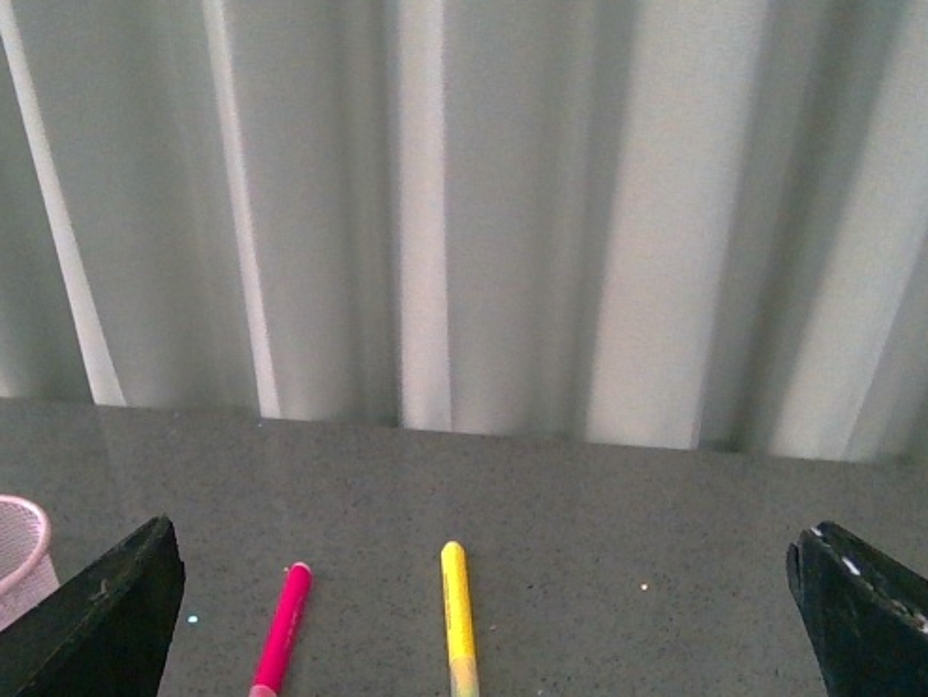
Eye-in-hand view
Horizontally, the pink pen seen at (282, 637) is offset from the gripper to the left.
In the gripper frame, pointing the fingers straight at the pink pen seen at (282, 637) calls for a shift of 8.7 centimetres left and 28.8 centimetres down.
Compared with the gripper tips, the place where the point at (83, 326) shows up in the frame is higher.
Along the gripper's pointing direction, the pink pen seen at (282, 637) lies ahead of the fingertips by 23.1 centimetres.
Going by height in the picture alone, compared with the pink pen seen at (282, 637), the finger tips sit higher.
